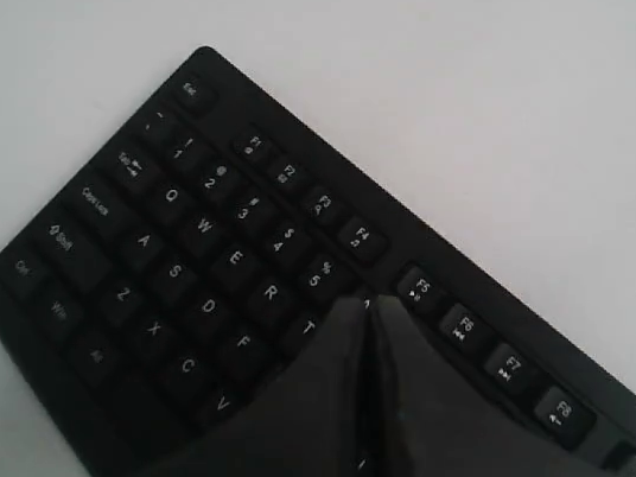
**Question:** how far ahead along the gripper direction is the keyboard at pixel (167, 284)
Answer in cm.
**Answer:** 9.3

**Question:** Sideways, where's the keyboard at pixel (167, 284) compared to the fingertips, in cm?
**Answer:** 7.1 to the left

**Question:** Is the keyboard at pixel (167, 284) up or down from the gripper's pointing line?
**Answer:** down

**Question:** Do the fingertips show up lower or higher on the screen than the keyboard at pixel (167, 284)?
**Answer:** lower

